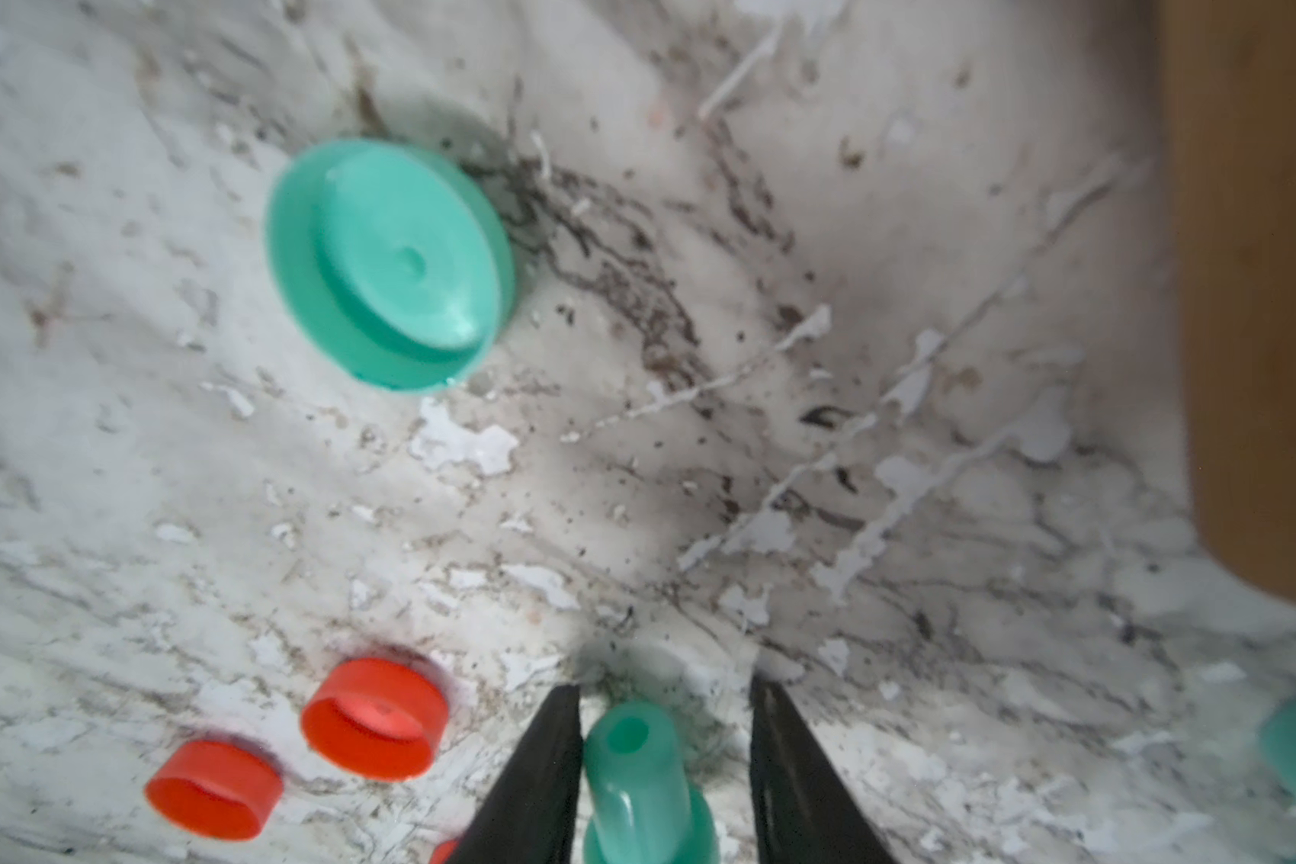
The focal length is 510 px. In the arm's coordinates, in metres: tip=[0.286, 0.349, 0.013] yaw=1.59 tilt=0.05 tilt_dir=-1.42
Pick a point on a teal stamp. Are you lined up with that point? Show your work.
Teal stamp: pixel (641, 796)
Where the gripper would land: (655, 718)
Gap right in the image: about -0.002 m
Gap up in the image: about -0.002 m
Image right, in the arm's axes = (cos(yaw), sin(yaw)) = (cos(1.59), sin(1.59)) = (-0.019, 1.000)
Image up, in the arm's axes = (-sin(yaw), cos(yaw)) = (-1.000, -0.019)
Move = gap right * image right + gap up * image up = -0.002 * (-0.019, 1.000) + (-0.002) * (-1.000, -0.019) = (0.002, -0.002) m
New position = tip + move = (0.286, 0.349) + (0.002, -0.002) = (0.288, 0.347) m
Length of the move = sqrt(0.002^2 + (-0.002)^2) = 0.003 m
Lined up (within 0.02 m)? 0.003 < 0.02, so yes
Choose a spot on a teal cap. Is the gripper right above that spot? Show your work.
Teal cap: pixel (391, 260)
Where the gripper would land: (655, 718)
Gap right in the image: about -0.034 m
Gap up in the image: about 0.077 m
Image right, in the arm's axes = (cos(yaw), sin(yaw)) = (cos(1.59), sin(1.59)) = (-0.019, 1.000)
Image up, in the arm's axes = (-sin(yaw), cos(yaw)) = (-1.000, -0.019)
Move = gap right * image right + gap up * image up = -0.034 * (-0.019, 1.000) + 0.077 * (-1.000, -0.019) = (-0.076, -0.035) m
New position = tip + move = (0.286, 0.349) + (-0.076, -0.035) = (0.210, 0.314) m
Length of the move = sqrt((-0.076)^2 + (-0.035)^2) = 0.084 m
Lined up (within 0.02 m)? 0.084 >= 0.02, so no
